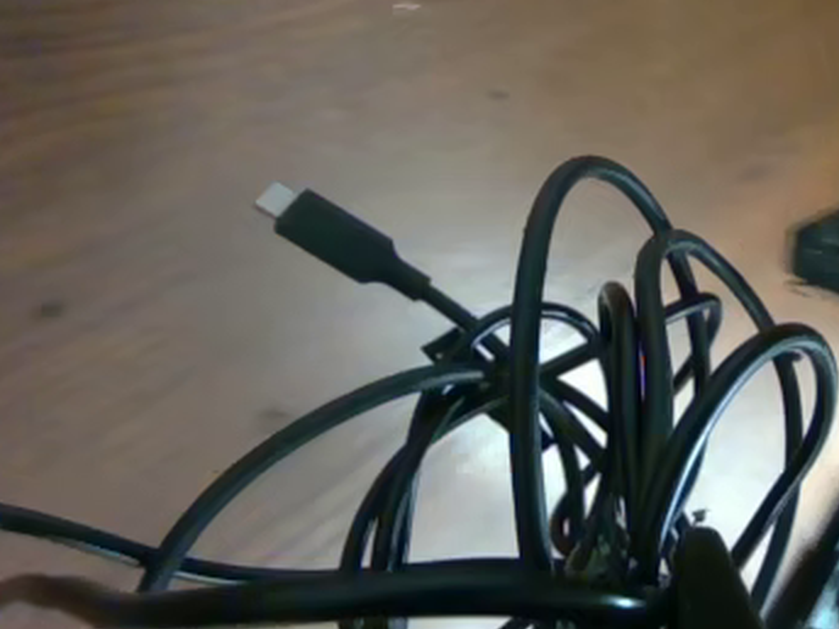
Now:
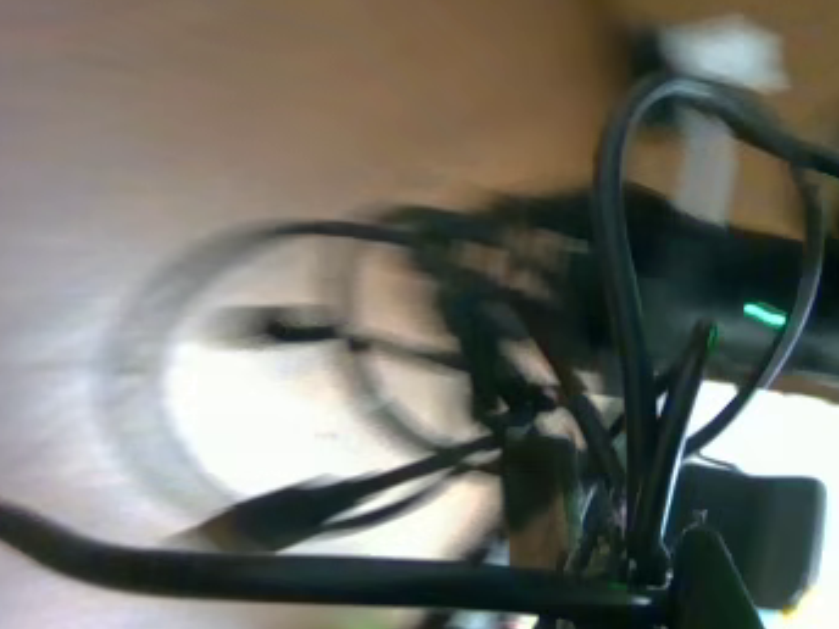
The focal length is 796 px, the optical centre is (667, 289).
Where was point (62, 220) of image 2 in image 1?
[481, 242]
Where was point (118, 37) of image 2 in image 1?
[516, 71]
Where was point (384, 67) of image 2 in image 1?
[730, 67]
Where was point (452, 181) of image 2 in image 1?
[796, 176]
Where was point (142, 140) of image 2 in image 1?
[537, 162]
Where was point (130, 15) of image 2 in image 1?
[524, 49]
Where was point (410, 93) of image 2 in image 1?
[755, 91]
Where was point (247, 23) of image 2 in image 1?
[614, 41]
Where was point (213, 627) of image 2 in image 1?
hidden
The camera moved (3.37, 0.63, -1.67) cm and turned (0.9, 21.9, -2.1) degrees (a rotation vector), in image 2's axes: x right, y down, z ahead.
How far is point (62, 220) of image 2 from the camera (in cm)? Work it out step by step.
In image 1: (481, 242)
Lens distortion: too large to triangulate
Depth ≈ 30.7 cm
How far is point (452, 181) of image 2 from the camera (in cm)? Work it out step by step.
In image 1: (796, 176)
Lens distortion: small
With the camera's turn undone = (796, 176) rotated by (-0.9, -21.9, 2.1) degrees = (492, 187)
Disparity in x = 492 - 452 = 40 px
Pixels from centre = 492 - 667 = -175 px
Depth = (focal length · move right - pixels from centre · move ahead) / disparity = (796 · 3.37 - (-175) · (-1.67)) / 40 = (2682.52 - 292.25) / 40 = 2390.27 / 40 = 59.8 cm
